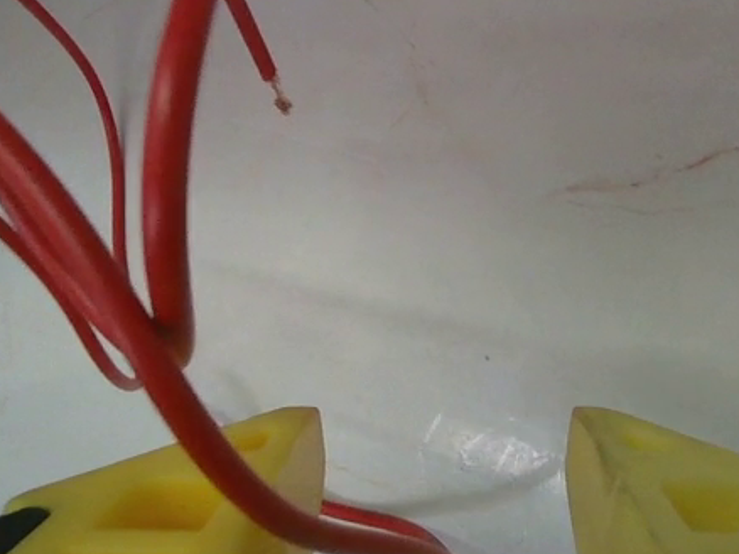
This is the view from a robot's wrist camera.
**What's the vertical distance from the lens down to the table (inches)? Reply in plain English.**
It's 4.4 inches up.

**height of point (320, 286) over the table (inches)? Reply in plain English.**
Its height is 0.0 inches.

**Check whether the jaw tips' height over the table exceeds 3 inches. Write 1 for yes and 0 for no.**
0

